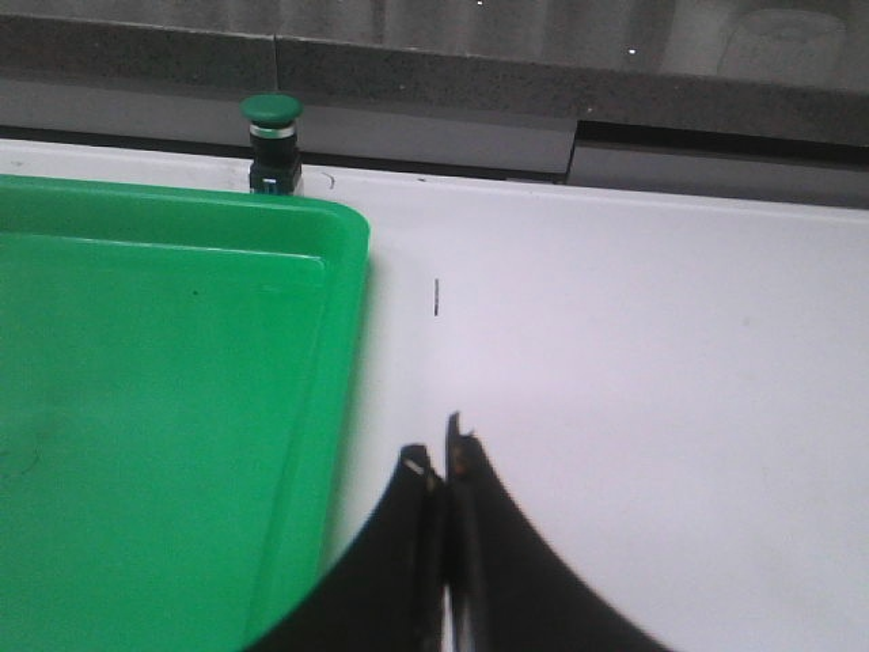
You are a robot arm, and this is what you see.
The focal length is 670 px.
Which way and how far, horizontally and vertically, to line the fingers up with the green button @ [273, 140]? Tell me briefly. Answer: 4.0 inches left and 0.9 inches up.
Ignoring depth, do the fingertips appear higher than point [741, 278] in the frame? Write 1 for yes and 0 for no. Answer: 0.
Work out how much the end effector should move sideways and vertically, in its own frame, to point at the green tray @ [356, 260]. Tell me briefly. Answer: Move the gripper 1.8 inches left and 1.3 inches down.
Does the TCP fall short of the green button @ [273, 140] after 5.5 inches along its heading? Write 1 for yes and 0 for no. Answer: 1
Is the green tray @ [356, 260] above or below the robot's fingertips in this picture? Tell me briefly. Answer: In the picture, the green tray @ [356, 260] is above the robot's fingertips.
